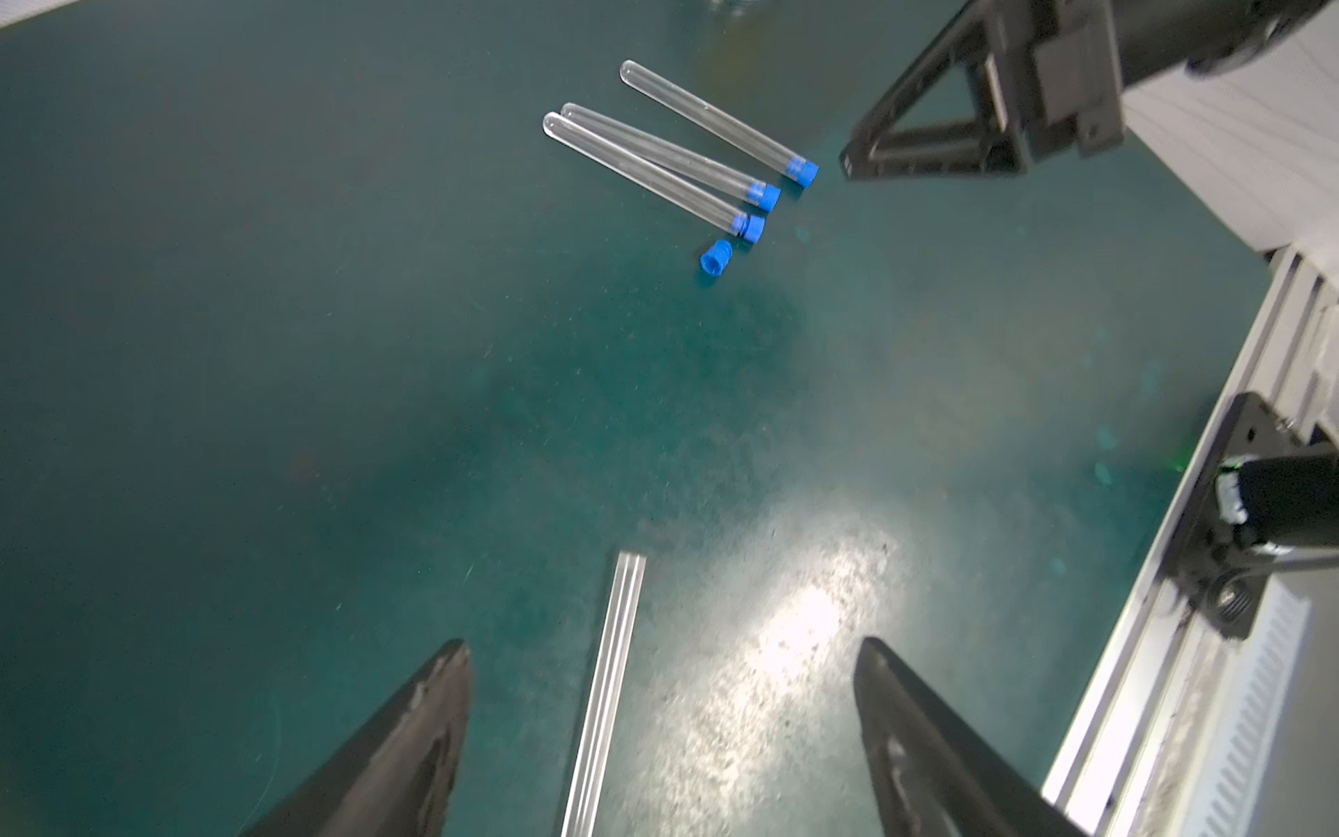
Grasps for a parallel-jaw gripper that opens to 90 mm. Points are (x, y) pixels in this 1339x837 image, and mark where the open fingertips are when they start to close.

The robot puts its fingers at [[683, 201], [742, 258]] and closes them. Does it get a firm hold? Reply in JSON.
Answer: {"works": false, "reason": "slips"}

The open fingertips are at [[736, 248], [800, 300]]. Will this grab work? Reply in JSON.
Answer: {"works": false, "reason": "misses"}

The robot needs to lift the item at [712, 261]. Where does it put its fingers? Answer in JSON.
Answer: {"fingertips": [[694, 242], [738, 279]]}

